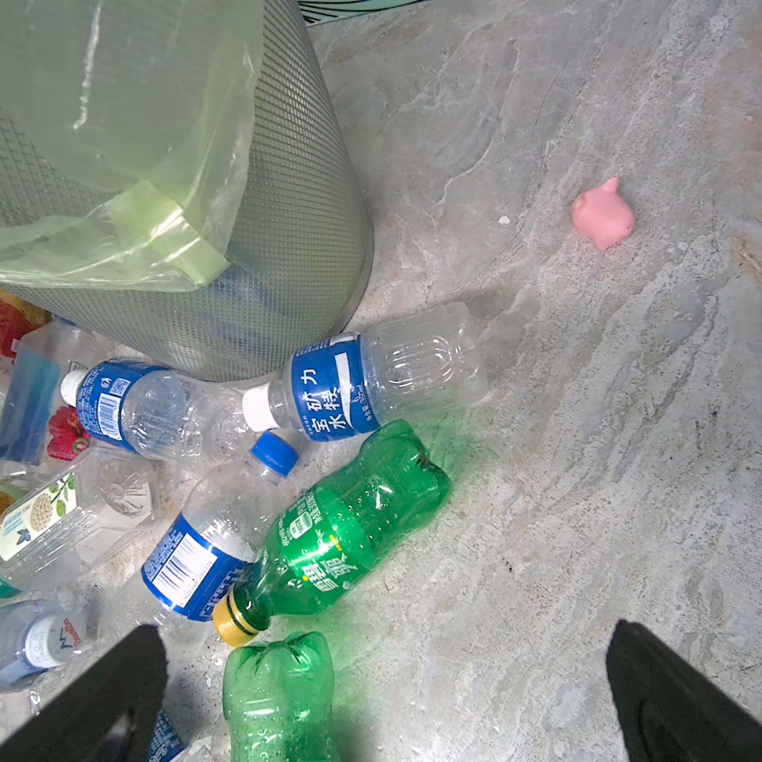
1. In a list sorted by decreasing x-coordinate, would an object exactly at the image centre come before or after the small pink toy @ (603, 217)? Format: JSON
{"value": "after"}
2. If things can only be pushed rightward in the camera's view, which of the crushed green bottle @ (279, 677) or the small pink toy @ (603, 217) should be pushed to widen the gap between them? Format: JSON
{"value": "the small pink toy"}
